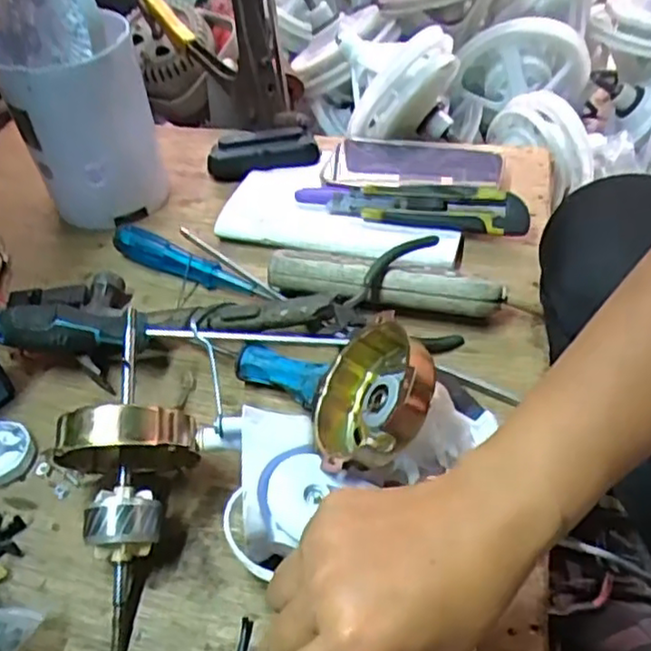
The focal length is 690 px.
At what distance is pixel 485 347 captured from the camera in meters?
0.514

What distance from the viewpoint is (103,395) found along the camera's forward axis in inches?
19.81

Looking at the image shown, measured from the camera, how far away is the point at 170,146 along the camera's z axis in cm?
72.9

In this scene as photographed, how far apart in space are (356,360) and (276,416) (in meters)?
0.065

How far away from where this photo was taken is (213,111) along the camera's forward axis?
0.788 metres

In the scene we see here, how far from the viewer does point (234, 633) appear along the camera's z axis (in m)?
0.380

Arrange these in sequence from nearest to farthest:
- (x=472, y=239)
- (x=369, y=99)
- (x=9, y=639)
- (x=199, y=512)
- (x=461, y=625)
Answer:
(x=461, y=625) < (x=9, y=639) < (x=199, y=512) < (x=472, y=239) < (x=369, y=99)

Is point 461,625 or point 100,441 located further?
point 100,441

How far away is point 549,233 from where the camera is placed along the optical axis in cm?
51.3

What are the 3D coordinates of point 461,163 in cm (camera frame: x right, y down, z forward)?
(13.0, -15.4, 66.0)

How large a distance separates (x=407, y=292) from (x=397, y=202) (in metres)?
0.114

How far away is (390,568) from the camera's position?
0.897ft

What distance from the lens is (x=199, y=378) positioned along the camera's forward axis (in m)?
0.502

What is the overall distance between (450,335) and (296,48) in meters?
0.498

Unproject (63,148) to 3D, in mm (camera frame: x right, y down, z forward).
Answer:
(-216, -146, 570)

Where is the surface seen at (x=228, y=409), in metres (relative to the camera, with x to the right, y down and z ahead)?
(-0.068, 0.059, 0.491)

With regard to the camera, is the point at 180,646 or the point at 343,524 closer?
the point at 343,524

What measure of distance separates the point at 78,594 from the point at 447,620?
23.3cm

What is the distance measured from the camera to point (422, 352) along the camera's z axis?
0.392 metres

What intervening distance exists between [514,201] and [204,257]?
0.863 ft

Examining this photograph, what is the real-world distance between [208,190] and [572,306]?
1.156ft

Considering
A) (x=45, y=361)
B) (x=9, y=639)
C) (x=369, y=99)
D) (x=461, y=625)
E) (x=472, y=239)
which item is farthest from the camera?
(x=369, y=99)

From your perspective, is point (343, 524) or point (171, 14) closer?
point (343, 524)
